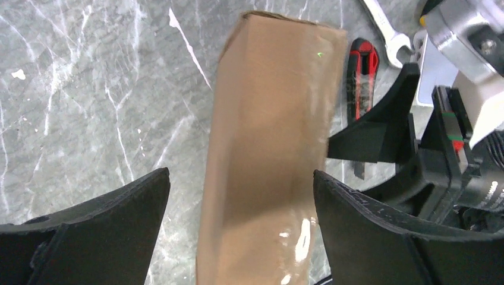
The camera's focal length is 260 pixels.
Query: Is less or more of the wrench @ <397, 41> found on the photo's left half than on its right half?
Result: less
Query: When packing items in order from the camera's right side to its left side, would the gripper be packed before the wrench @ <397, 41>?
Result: no
